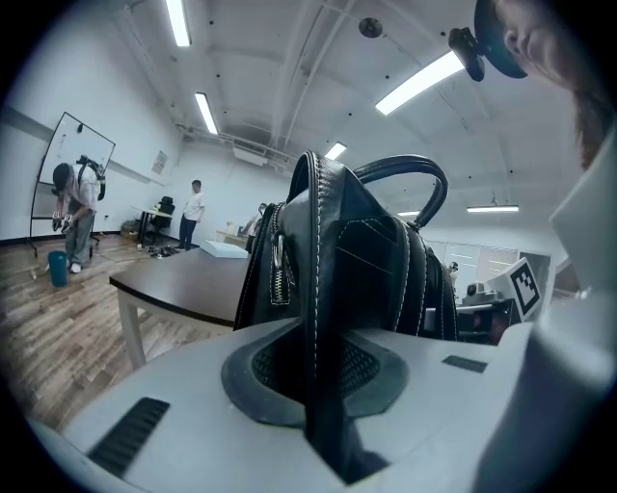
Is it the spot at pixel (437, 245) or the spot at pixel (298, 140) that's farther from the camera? the spot at pixel (437, 245)
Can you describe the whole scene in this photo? A black leather-look bag with light stitching, a zipper and a curved handle is held close to a pale gripper with dark pads. Behind it is a large white-walled room with wood-look flooring, tables and a whiteboard. Several people are around the room, including one bending over near a bin and one partly visible at the upper right.
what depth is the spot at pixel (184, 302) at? 1.1 feet
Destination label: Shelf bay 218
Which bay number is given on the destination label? Bay 218
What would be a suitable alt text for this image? A gripper's wide-angle view of a black handbag in a bright workroom with people in the background.
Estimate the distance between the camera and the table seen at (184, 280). 1.5 feet
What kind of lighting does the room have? The room is lit by bright, elongated ceiling lights.
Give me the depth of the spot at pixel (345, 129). 8.8 feet
